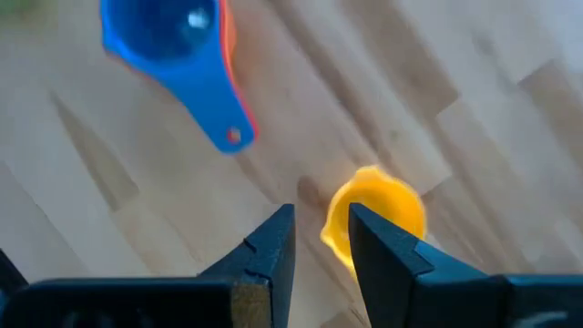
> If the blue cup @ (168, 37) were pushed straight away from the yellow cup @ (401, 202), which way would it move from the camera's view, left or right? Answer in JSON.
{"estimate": "left"}
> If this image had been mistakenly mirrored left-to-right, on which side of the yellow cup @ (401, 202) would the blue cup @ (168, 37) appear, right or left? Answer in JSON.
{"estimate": "right"}
